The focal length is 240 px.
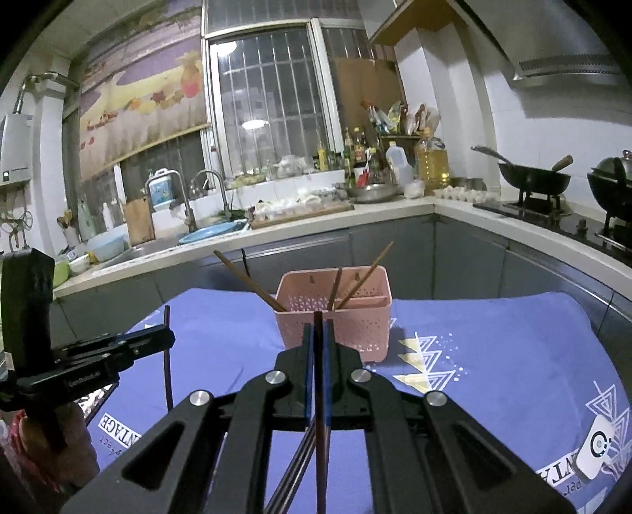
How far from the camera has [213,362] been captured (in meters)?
0.388

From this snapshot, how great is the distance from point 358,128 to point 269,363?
4.393ft

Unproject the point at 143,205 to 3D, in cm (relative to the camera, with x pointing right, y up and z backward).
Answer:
(-101.2, 37.7, -111.3)

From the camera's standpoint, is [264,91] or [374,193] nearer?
[374,193]

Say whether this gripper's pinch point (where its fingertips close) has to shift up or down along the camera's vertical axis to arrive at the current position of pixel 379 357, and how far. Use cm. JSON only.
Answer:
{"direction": "down", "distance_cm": 9.5}

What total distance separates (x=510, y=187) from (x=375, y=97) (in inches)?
37.82

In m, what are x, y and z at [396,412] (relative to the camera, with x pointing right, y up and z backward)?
(0.023, -0.042, -0.060)

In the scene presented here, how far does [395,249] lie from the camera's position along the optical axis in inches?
35.77

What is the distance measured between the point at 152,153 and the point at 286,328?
148.5 centimetres

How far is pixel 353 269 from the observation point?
1.265 feet

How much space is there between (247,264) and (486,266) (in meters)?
0.811

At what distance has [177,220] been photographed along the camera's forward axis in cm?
119.4

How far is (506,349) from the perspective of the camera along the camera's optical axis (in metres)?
0.294

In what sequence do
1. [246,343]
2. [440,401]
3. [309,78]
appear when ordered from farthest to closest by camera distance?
1. [309,78]
2. [246,343]
3. [440,401]

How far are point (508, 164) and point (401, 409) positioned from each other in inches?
32.06

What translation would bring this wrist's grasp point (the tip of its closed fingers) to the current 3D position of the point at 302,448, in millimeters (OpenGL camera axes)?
(-19, -173, -99)

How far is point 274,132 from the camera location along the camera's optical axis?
1356 millimetres

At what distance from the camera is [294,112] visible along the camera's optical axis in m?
1.336

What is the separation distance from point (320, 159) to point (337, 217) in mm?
631

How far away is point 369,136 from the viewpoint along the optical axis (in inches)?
47.52

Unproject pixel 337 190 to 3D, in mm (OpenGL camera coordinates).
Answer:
(86, 345, -1022)

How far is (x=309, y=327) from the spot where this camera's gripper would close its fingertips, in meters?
0.016

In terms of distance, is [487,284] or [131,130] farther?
[131,130]

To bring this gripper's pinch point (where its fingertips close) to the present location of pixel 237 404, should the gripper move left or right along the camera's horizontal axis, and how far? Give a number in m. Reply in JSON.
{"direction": "left", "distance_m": 0.026}

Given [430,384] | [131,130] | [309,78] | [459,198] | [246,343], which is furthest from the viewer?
[309,78]

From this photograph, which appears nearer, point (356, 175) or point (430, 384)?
point (430, 384)

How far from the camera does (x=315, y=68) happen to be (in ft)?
3.777
